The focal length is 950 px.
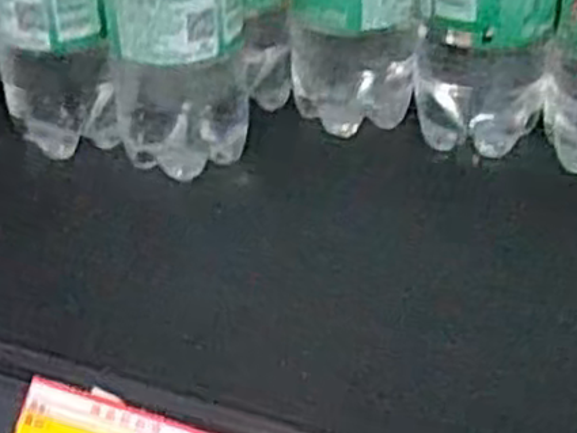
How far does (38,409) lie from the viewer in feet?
1.069

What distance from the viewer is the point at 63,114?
449 millimetres

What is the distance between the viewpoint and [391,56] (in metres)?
0.451

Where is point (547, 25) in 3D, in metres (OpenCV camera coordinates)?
(0.110, -0.081, 0.409)

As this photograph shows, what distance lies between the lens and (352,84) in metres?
0.461

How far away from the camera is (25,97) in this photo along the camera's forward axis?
1.458 ft

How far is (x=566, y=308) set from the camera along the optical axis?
0.494 metres

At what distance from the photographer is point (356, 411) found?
21.59 inches

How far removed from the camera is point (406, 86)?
0.458 m

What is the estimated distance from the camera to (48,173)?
0.464 m

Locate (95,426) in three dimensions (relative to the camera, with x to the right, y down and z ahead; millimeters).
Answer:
(-66, 72, 318)

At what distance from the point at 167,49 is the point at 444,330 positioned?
0.732ft

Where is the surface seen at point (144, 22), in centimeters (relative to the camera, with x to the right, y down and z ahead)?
(-5.9, -7.9, 38.4)

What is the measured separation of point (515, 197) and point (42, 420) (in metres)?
0.259
